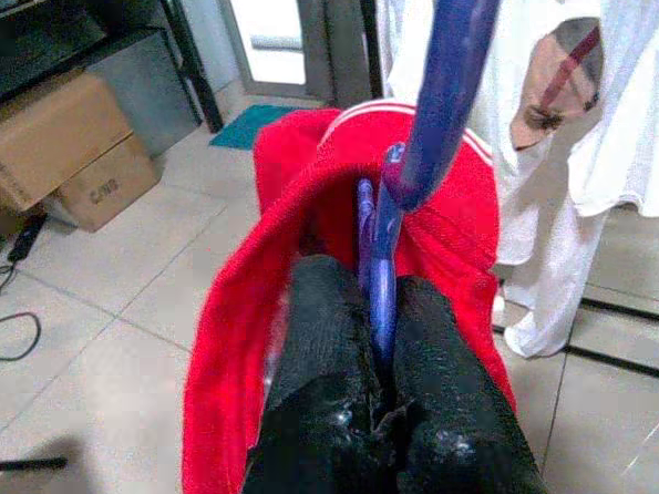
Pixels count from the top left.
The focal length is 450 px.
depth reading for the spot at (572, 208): 64.9 centimeters
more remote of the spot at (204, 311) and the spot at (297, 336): the spot at (204, 311)
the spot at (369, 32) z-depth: 69.6 centimeters
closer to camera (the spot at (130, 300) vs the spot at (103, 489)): the spot at (103, 489)
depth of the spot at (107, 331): 120.0 centimeters
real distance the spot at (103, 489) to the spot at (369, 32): 99.2 centimeters
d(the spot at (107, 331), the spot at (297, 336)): 129.4 centimeters
